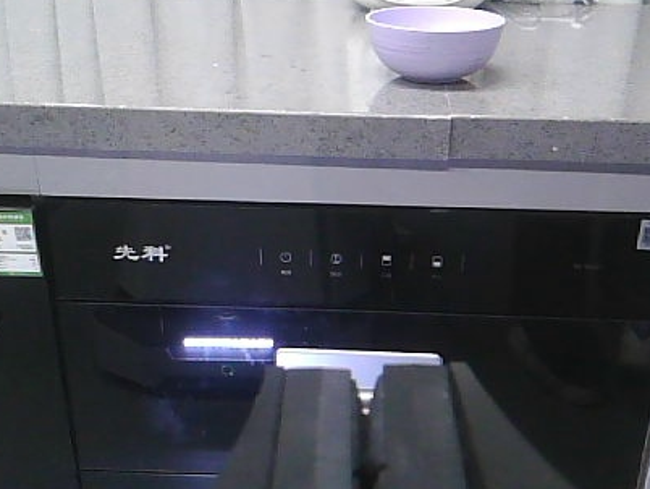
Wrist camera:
<question>What depth would a depth sensor at the camera report for the round bowl at pixel (435,44)? (Unit: millimetres) No need to be exact. Reply in plain English.</question>
<answer>Looks like 719 mm.</answer>
<question>Say the depth of point (505,102). (Unit: millimetres) No need to be exact. Reply in plain English.</question>
<answer>Close to 710 mm.</answer>
<question>I need to know: is point (91,224) over 400 mm from the camera?</question>
<answer>yes</answer>
<question>Point (644,8) closer than point (287,271)?</question>
<answer>no</answer>
